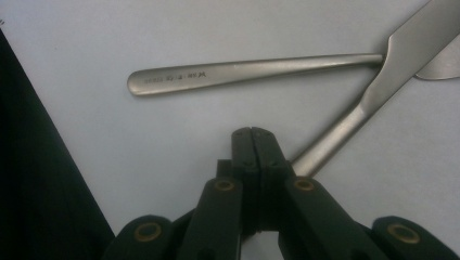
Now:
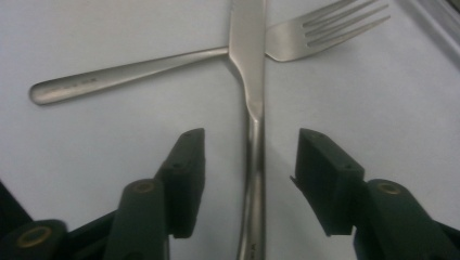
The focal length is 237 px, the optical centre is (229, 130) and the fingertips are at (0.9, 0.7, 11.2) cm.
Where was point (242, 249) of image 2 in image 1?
out of view
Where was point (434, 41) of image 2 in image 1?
out of view
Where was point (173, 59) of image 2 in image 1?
[297, 60]
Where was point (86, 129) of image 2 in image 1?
[183, 130]
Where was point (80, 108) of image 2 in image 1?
[180, 105]
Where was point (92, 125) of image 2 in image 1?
[191, 126]
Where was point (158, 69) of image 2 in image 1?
[277, 71]
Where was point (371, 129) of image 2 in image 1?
out of view
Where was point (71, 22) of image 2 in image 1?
[182, 7]
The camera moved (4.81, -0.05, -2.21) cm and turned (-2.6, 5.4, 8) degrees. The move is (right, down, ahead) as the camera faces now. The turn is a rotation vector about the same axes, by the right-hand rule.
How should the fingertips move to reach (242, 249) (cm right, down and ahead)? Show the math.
In image 1: out of view, so can't triangulate
Depth by eye ≈ 12.9 cm
Right of the camera = (x - centre x) × depth / focal length = (242 - 229) × 12.9 / 237 = 0.7 cm
Down from the camera = (y - centre y) × depth / focal length = (249 - 130) × 12.9 / 237 = 6.5 cm
Offset = (right, down, depth) - fingertips = (0.7, 6.5, 12.9) - (0.9, 0.7, 11.2) = (-0.2, 5.8, 1.7) cm
Would the fingertips close on that exact spot? no
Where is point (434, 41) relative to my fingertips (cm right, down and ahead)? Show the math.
In image 1: out of view, so can't triangulate
Depth by eye ≈ 14.2 cm
Right of the camera = (x - centre x) × depth / focal length = (434 - 229) × 14.2 / 237 = 12.3 cm
Down from the camera = (y - centre y) × depth / focal length = (41 - 130) × 14.2 / 237 = -5.3 cm
Offset = (right, down, depth) - fingertips = (12.3, -5.3, 14.2) - (0.9, 0.7, 11.2) = (11.4, -6.0, 3.0) cm
Would the fingertips close on that exact spot? no
